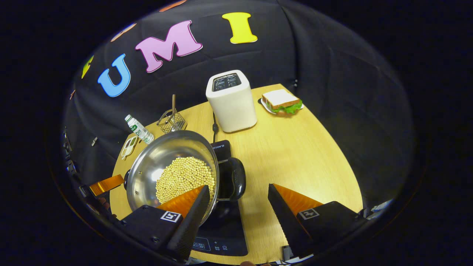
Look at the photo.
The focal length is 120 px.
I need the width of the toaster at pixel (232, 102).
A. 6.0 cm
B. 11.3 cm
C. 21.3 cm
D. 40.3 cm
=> B. 11.3 cm
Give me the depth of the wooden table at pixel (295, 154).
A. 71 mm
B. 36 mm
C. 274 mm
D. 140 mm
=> C. 274 mm
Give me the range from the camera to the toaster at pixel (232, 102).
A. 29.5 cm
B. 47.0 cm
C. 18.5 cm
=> A. 29.5 cm
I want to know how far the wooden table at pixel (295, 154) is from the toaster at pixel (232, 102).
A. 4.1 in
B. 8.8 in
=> B. 8.8 in
